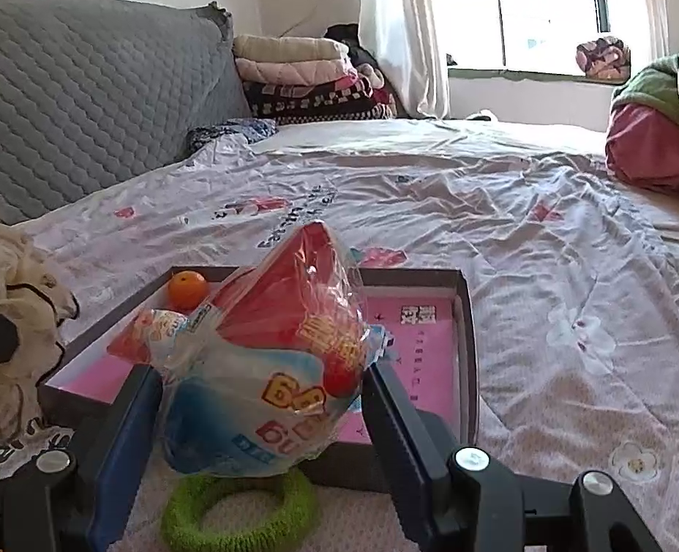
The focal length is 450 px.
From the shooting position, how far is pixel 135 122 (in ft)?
3.813

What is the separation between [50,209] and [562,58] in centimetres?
297.4

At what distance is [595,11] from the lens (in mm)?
2650

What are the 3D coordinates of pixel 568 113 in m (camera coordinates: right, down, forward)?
(1.537, -1.017, 2.526)

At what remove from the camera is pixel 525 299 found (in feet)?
1.342

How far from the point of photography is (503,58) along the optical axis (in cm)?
302.7

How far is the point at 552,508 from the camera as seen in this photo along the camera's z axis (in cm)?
7.0

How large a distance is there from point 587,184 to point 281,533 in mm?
733

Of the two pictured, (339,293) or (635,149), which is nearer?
(339,293)

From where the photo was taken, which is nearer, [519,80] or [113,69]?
[113,69]

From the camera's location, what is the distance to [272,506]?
0.212m

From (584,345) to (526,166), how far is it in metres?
0.603

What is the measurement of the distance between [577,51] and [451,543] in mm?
3071

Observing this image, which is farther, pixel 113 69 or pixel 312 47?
pixel 312 47

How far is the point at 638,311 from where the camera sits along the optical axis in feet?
1.190

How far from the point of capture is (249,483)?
219 millimetres

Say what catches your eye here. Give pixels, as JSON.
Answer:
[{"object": "green knitted ring", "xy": [239, 520]}]

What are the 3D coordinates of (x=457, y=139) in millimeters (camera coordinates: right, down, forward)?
(364, -400, 1274)
